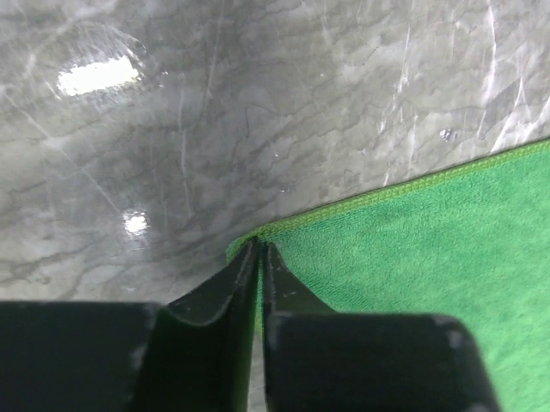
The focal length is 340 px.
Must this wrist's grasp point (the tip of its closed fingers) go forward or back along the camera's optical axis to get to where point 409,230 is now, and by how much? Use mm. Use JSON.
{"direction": "forward", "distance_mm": 23}

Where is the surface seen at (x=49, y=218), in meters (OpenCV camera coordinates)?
(-0.085, 0.004, 0.126)

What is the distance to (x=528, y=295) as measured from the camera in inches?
8.65

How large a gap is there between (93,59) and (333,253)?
12.8 centimetres

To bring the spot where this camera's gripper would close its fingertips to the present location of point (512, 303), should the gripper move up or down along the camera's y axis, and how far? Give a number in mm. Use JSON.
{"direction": "down", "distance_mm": 45}

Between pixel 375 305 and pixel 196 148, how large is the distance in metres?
0.130

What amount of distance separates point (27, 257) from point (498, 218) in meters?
0.228

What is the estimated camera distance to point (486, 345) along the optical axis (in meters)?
0.228

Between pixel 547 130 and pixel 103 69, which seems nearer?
pixel 103 69

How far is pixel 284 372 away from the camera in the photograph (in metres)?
0.030

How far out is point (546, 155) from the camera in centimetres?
17.6

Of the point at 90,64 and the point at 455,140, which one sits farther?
the point at 455,140

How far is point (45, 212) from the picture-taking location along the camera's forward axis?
12.5 centimetres

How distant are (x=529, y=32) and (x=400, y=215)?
0.320 feet

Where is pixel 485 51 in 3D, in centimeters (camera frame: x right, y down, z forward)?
(9.2, -6.8, 14.5)

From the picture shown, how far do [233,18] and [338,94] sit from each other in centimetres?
4.9

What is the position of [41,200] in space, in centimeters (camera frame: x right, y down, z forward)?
(-8.6, -0.3, 12.3)

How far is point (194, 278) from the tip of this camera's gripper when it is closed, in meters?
0.033

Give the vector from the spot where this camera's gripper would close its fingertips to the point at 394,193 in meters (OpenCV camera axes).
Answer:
(0.064, -0.025, 0.012)

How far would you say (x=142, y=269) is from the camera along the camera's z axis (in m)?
0.144

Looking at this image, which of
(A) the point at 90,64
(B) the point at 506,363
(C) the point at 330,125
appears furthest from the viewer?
(B) the point at 506,363

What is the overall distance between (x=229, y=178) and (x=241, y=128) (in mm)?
21

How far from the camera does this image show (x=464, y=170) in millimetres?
166

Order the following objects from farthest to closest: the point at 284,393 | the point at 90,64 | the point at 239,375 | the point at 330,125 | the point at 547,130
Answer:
1. the point at 547,130
2. the point at 330,125
3. the point at 90,64
4. the point at 239,375
5. the point at 284,393

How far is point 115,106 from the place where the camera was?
0.385 ft

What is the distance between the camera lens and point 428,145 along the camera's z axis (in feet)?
0.514

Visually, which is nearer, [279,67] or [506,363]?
[279,67]
